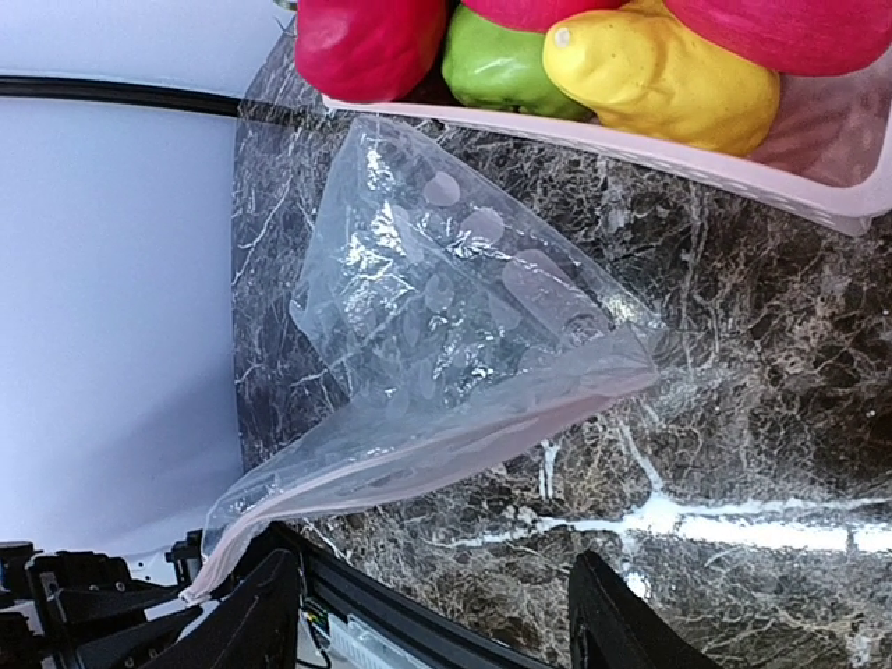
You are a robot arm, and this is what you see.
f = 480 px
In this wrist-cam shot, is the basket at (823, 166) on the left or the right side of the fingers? right
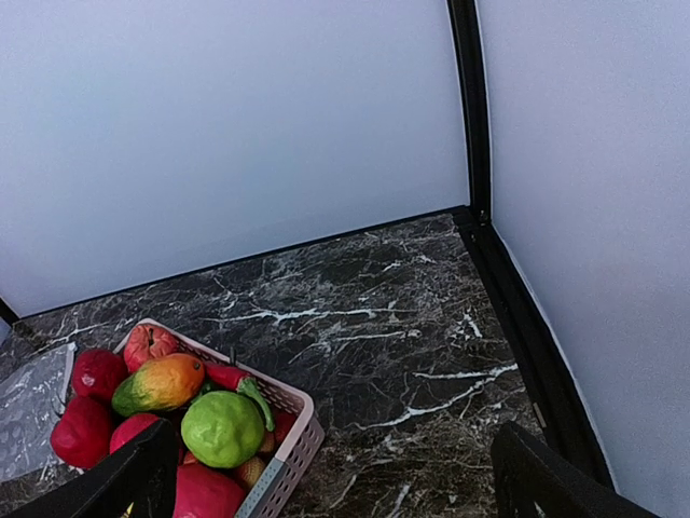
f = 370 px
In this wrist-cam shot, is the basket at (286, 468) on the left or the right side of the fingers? left
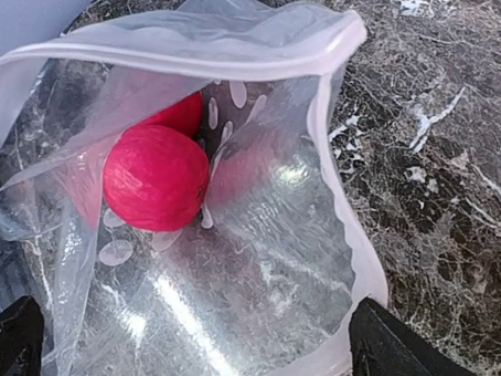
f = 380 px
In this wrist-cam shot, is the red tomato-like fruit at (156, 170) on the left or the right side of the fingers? left
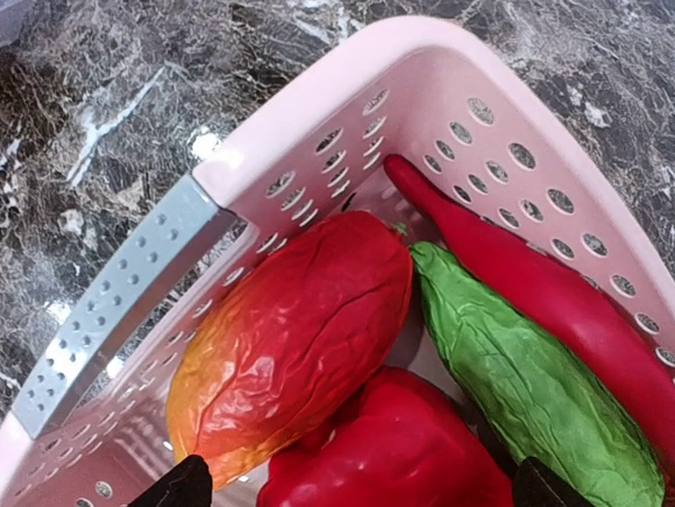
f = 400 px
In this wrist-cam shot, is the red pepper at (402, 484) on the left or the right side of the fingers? right
